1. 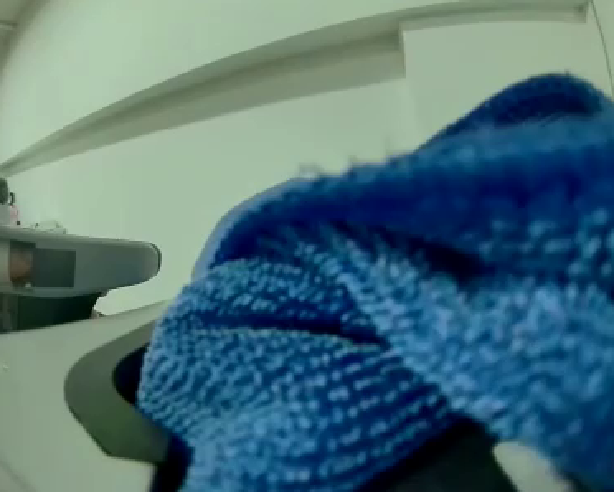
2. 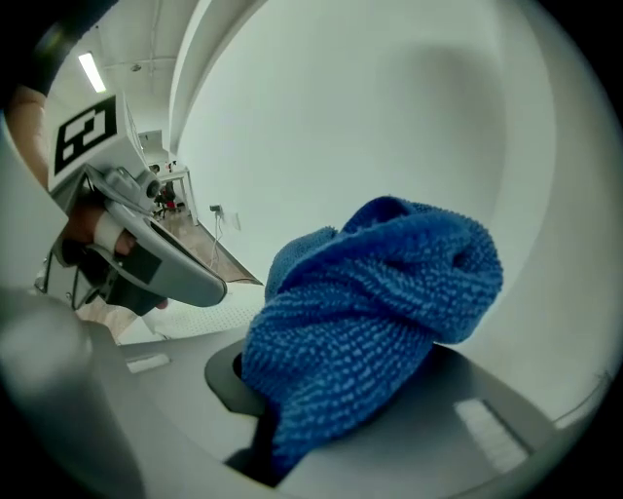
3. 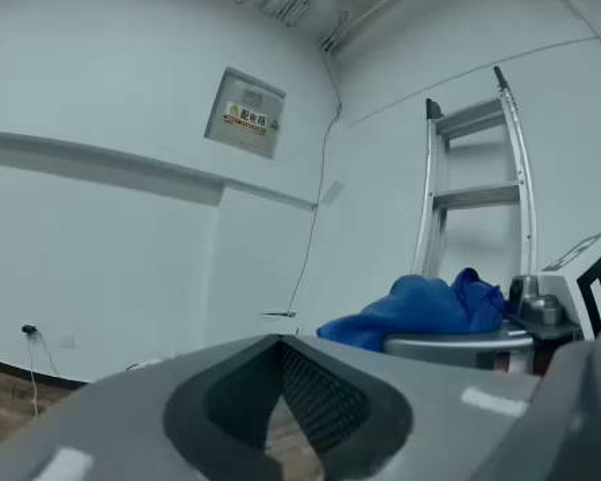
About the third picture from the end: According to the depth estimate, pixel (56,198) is one hundred thirty-eight centimetres from the camera.
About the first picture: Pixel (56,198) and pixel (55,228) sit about twenty-six centimetres from each other.
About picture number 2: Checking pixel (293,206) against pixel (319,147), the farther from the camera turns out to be pixel (293,206).
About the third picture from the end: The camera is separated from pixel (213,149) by ninety-four centimetres.
